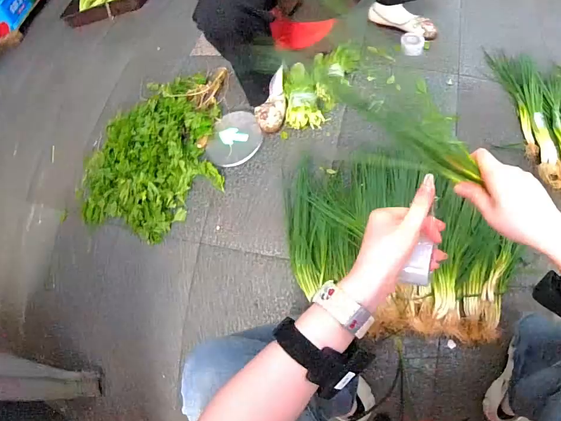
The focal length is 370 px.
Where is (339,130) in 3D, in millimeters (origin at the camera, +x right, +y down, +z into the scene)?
(152, -212, 946)

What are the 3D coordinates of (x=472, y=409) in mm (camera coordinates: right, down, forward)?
(392, 457, 645)

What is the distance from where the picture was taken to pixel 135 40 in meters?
1.391

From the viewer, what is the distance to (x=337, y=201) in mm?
843

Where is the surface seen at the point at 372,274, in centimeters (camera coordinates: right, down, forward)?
(7.8, 5.6, 30.5)

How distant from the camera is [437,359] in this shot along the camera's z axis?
2.304 feet

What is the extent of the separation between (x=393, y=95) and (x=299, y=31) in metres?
0.327

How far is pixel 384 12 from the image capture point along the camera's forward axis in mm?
1021

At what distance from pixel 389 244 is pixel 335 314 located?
80 mm

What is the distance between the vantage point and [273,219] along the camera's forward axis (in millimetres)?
921

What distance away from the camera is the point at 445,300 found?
2.139ft

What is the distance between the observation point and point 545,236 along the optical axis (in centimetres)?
25.3

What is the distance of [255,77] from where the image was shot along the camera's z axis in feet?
2.814

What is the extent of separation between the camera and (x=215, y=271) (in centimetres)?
92.0
